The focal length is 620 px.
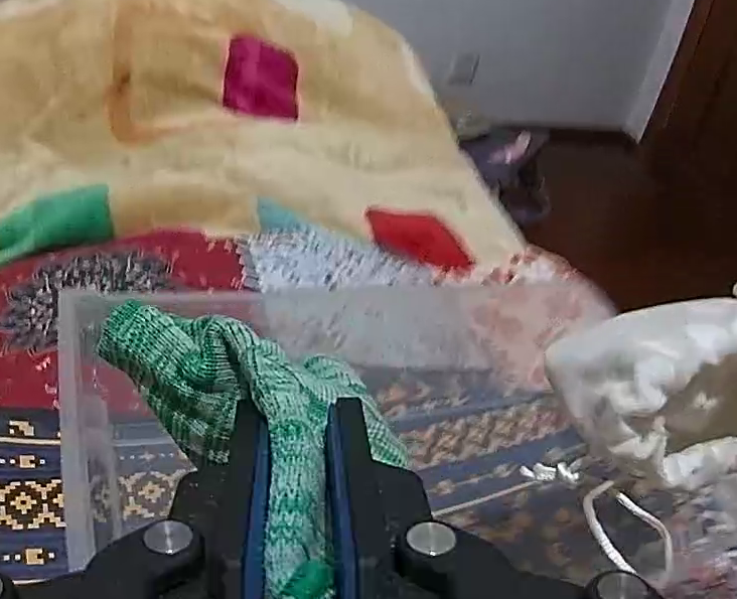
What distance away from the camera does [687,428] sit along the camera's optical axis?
0.17 meters

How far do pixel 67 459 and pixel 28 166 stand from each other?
42.6 cm

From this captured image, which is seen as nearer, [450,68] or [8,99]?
[8,99]

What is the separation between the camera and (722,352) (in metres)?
0.15

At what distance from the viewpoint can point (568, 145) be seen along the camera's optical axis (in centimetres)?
216.1

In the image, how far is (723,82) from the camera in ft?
5.87

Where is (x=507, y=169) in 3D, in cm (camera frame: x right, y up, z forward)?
(33.6, 30.5, 143.0)

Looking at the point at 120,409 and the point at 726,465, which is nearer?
the point at 726,465

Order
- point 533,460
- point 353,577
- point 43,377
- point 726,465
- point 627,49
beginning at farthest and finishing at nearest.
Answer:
point 627,49
point 533,460
point 43,377
point 726,465
point 353,577

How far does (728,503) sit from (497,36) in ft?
5.51

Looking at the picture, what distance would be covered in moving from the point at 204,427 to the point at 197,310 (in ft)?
0.40

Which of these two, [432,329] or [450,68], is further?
[450,68]

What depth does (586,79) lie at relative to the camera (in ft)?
6.51

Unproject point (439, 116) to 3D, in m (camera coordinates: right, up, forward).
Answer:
(0.093, 0.230, 0.758)

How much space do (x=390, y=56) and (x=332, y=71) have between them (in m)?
0.11

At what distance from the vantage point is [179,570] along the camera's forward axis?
7.1 centimetres

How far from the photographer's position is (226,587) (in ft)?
0.24

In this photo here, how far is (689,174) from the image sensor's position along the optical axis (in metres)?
2.00

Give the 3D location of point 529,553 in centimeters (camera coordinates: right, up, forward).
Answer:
(7.5, -11.5, 25.8)

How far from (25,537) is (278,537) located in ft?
0.57

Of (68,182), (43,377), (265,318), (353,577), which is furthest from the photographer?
(68,182)

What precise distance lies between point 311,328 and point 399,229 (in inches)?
12.19

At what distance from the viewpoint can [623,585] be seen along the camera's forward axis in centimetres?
7.0
